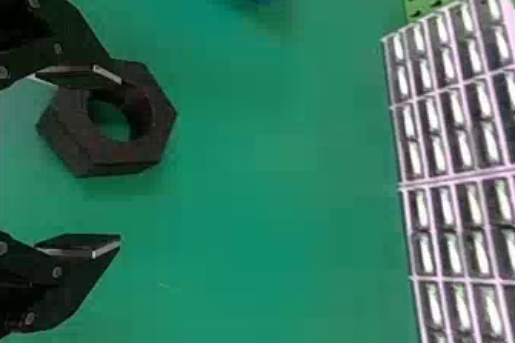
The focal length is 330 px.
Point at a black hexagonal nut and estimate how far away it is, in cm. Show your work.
Pixel: (97, 156)
Opposite edges: (56, 151), (167, 98)
Apparent span = √((167 − 56)² + (151 − 98)²) = 123 px
Real span ≈ 9.1 cm
Depth = focal length × real span ÷ apparent span = 330 × 9.1 ÷ 123 = 24.4 cm
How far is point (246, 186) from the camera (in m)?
0.38
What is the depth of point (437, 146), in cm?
59.9
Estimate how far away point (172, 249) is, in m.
0.31
